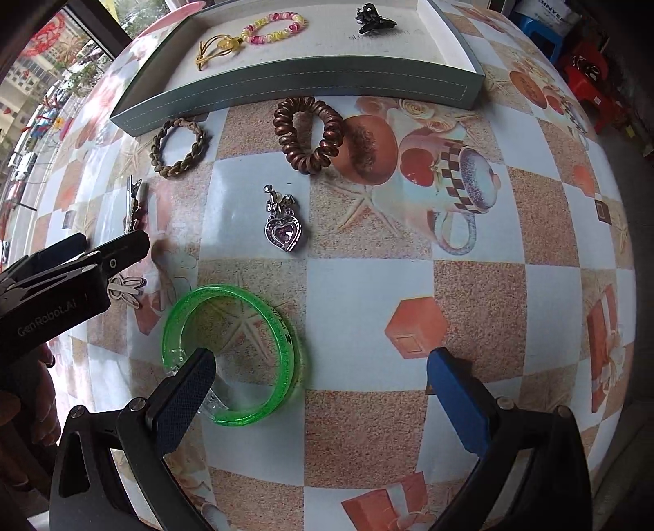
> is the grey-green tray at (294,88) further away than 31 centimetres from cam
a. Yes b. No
b
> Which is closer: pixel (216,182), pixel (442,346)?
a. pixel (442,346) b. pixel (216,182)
a
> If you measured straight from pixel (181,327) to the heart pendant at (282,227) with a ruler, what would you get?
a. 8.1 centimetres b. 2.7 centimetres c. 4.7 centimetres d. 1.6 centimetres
a
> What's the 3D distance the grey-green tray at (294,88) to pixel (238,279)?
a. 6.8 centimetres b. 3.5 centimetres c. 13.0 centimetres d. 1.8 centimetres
c
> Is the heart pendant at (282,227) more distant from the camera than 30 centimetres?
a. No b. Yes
a
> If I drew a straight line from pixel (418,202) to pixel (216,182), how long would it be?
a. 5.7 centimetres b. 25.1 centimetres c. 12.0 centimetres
c
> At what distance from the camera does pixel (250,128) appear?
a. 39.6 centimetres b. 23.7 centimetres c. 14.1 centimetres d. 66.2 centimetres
c
